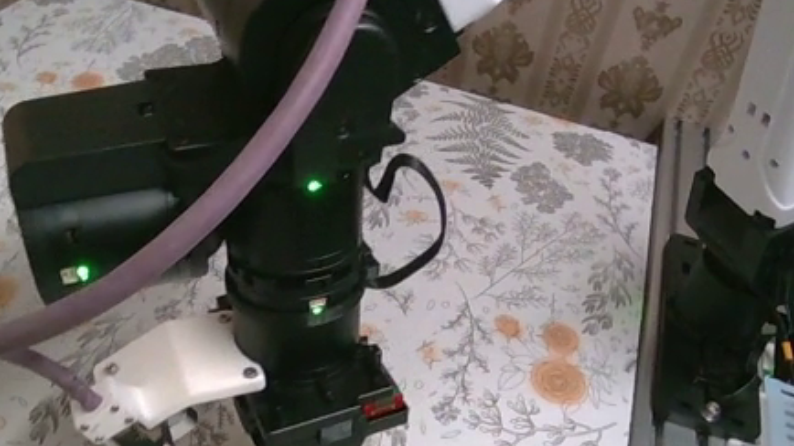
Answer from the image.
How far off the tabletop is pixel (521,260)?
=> 0.0 cm
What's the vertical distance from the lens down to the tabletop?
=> 37.9 cm
